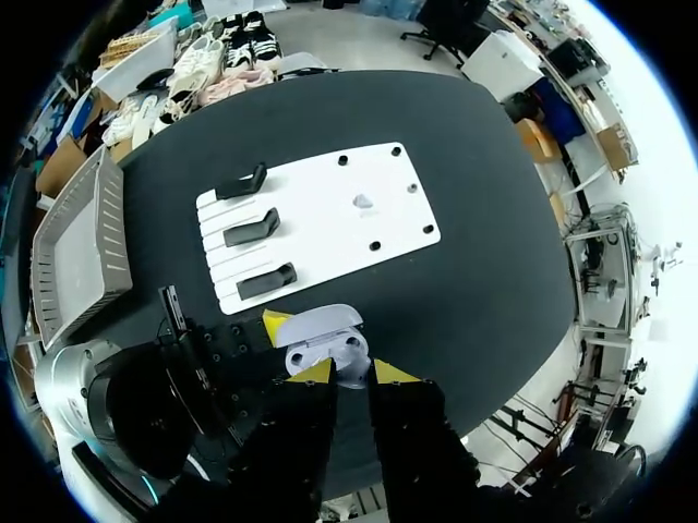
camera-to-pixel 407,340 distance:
29.2 centimetres
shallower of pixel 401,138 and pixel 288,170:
pixel 288,170
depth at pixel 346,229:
27.5 centimetres
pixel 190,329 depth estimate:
12.3 centimetres
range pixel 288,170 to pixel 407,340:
27.1 centimetres
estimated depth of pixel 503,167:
35.3 centimetres
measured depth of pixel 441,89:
33.9 centimetres
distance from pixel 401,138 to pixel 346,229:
18.0 centimetres
